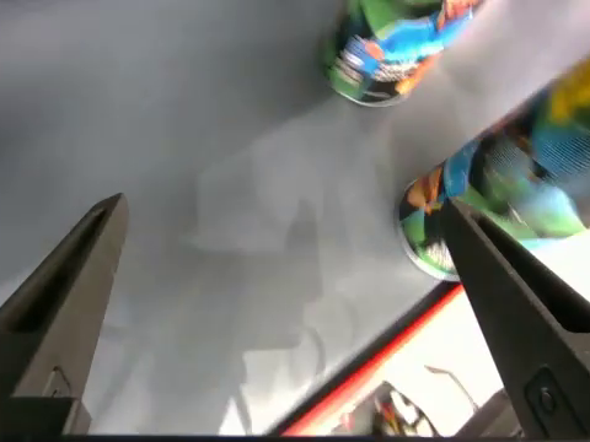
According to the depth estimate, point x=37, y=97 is 8.8 in from the camera.
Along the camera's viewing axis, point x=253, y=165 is 9.6 in out.
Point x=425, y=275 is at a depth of 9.7 in.
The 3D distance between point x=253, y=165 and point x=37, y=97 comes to 5.3 in.
